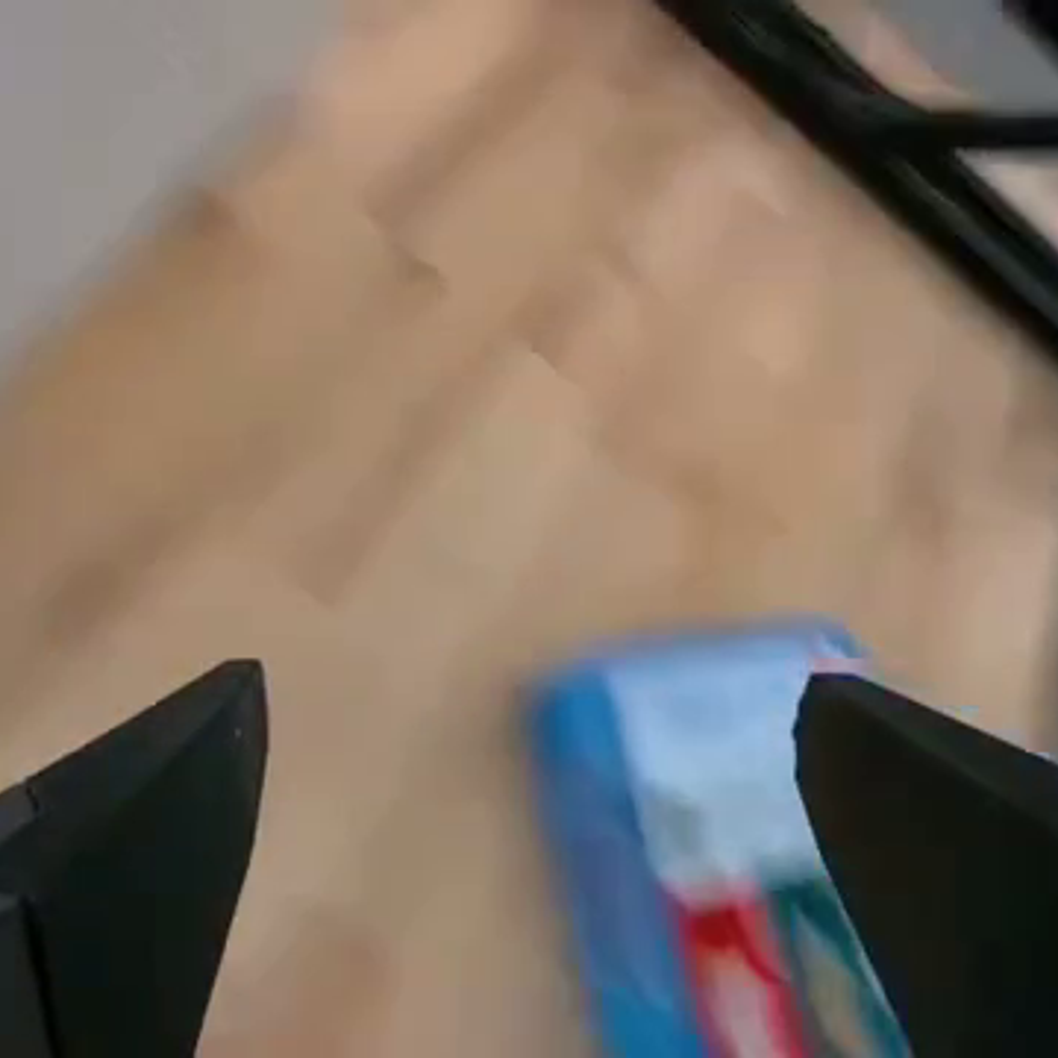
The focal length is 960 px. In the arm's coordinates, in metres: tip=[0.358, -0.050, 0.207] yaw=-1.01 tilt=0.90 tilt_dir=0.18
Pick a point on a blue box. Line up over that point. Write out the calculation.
Blue box: at (703, 839)
Spot straight below the gripper: (183, 891)
Error right in the picture: about 0.148 m
Error up in the picture: about 0.018 m
Picture right, in the arm's axes = (cos(yaw), sin(yaw)) = (cos(-1.01), sin(-1.01)) = (0.532, -0.847)
Picture up, in the arm's axes = (-sin(yaw), cos(yaw)) = (0.847, 0.532)
Move = error right * picture right + error up * picture up = 0.148 * (0.532, -0.847) + 0.018 * (0.847, 0.532) = (0.094, -0.116) m
Goal = tip + move = (0.358, -0.050) + (0.094, -0.116) = (0.452, -0.166) m
Length of the move = sqrt(0.094^2 + (-0.116)^2) = 0.149 m
Lined up before moving (within 0.02 m)? 0.149 >= 0.02, so no
